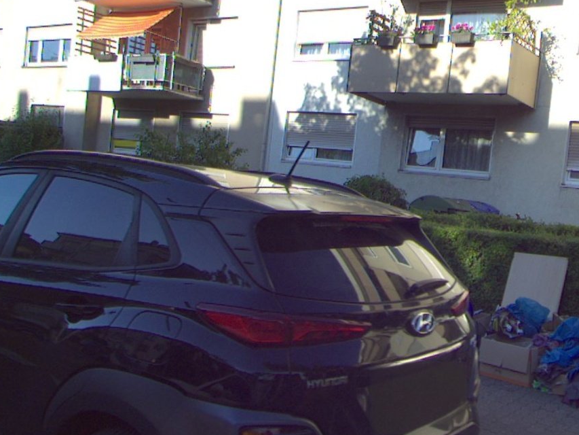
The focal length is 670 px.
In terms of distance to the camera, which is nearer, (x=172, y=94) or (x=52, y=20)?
(x=172, y=94)

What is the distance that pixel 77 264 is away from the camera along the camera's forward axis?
2850 mm

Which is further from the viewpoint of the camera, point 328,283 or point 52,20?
point 52,20

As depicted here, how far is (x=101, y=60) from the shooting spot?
72.1 ft

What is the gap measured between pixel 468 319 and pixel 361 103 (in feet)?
48.6

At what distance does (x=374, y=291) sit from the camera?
2.34 metres

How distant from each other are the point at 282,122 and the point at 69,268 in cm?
1669

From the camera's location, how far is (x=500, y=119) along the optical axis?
47.8 ft

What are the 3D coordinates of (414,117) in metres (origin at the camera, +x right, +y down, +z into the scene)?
(3.06, -2.37, 16.26)

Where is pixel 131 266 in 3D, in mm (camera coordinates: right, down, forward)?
(-541, 171, 2539)

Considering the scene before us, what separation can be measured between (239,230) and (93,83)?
69.8 feet

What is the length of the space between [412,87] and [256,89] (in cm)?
664

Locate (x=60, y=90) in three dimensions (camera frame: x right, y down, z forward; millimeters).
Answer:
(-7760, -4264, 25739)

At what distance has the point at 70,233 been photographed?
9.51 ft

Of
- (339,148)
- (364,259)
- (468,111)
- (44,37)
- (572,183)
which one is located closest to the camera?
(364,259)

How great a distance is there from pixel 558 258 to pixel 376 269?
14.5ft

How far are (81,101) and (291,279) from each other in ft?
78.2

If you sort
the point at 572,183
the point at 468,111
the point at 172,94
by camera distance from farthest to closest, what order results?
the point at 172,94
the point at 468,111
the point at 572,183

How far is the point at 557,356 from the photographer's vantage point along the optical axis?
5435 mm

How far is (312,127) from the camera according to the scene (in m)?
18.6

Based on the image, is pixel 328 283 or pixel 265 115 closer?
pixel 328 283

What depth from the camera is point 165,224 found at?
2.58m

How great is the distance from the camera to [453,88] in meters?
13.8
